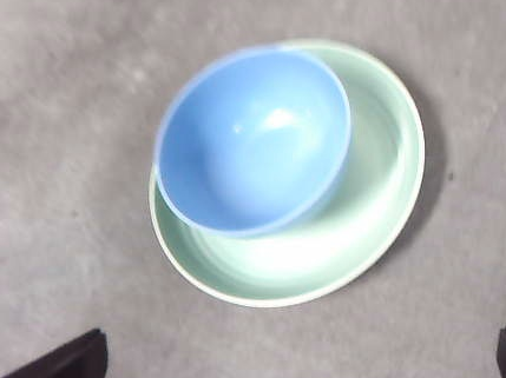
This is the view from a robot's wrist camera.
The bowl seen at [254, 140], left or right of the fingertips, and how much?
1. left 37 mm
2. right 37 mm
1.
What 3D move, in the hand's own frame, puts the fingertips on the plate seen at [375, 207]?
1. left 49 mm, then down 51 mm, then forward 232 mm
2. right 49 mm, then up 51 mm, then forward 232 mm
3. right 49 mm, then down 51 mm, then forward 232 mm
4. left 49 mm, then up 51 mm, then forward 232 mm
3.
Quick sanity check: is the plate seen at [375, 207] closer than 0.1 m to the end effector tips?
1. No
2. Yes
1.
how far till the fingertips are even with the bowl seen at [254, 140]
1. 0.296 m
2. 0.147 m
1.
